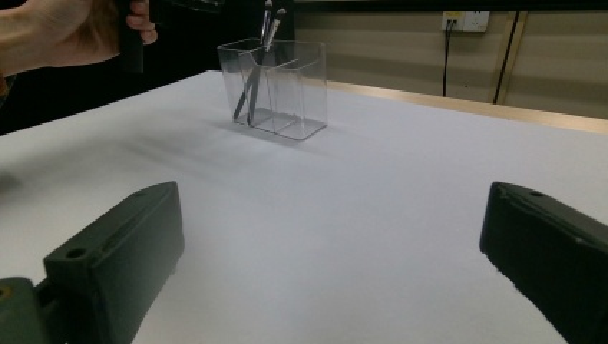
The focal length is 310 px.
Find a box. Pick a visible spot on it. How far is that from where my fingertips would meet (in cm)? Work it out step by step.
Where the fingertips would meet: at (328, 189), depth: about 11.2 cm
Box: at (276, 86), depth: about 34.7 cm
Forward = object depth - fingertip depth = 34.7 - 11.2 = 23.5 cm
Right of the fingertips: about -3.9 cm
Down from the fingertips: about -10.1 cm
Straight-line distance = sqrt(forward^2 + right^2 + down^2) = sqrt(23.5^2 + (-3.9)^2 + (-10.1)^2) = 25.9 cm
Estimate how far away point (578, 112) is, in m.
1.206
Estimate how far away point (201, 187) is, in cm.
30.3
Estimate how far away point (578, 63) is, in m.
1.140
